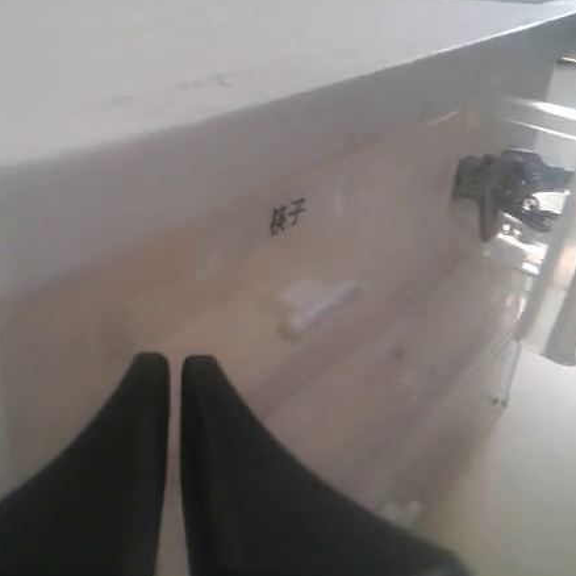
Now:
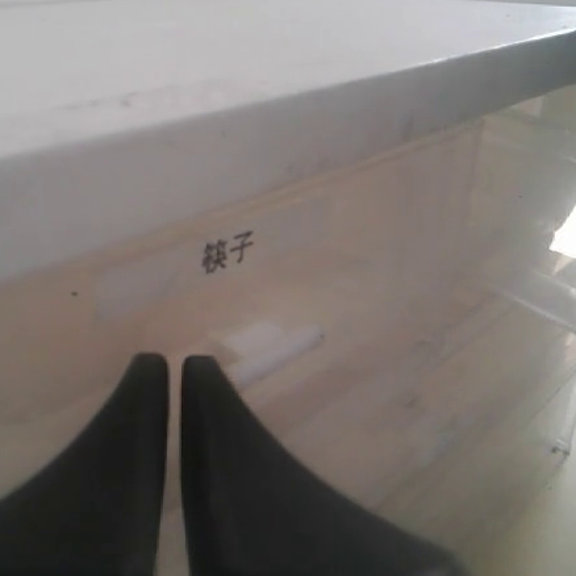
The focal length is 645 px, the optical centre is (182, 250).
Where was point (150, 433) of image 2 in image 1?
on the gripper
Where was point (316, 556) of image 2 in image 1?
on the gripper
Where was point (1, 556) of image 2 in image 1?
on the gripper
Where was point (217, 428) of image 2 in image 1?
on the gripper
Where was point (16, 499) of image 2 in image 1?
on the gripper
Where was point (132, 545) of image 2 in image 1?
on the gripper
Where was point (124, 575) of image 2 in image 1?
on the gripper
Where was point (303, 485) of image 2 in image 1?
on the gripper
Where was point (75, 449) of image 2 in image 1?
on the gripper
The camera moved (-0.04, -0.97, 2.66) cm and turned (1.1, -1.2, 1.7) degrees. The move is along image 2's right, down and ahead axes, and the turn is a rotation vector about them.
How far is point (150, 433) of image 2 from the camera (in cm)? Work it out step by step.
Same point in image 1: it moves with the camera, so can't triangulate
Estimated depth ≈ 8.7 cm
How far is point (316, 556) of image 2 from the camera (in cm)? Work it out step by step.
Same point in image 1: it moves with the camera, so can't triangulate
Estimated depth ≈ 5.5 cm
